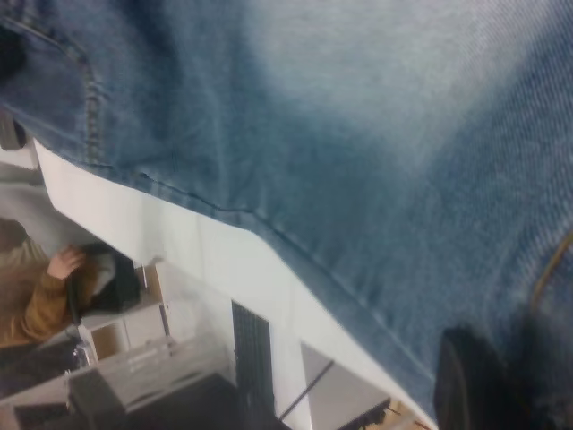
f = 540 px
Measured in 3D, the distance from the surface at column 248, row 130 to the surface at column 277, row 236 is 65 millimeters.
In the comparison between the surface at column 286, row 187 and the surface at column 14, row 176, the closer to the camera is the surface at column 286, row 187.
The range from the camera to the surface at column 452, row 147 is 202 millimeters.
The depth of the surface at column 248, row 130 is 315 millimeters.
